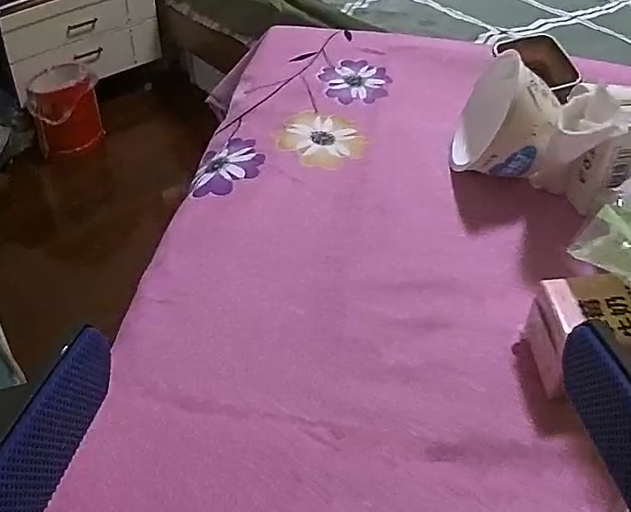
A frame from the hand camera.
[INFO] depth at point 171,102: 196.1 centimeters
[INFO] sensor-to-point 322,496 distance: 22.1 centimeters
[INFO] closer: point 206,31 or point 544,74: point 544,74
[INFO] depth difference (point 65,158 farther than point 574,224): 136.7 centimeters
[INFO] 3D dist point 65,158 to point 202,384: 169.1 centimeters
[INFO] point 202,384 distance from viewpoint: 26.2 centimeters
